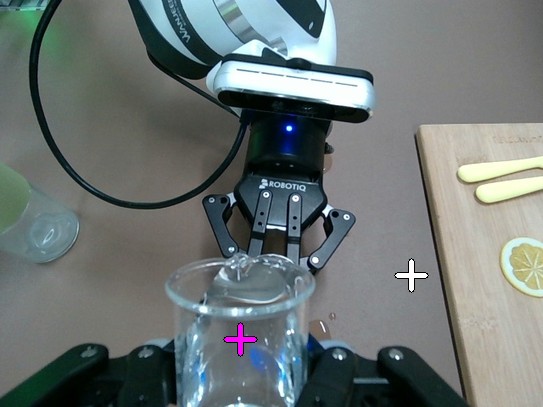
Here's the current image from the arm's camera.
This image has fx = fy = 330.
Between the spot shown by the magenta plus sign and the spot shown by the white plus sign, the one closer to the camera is the spot shown by the magenta plus sign.
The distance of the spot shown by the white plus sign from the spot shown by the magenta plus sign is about 28.2 cm.
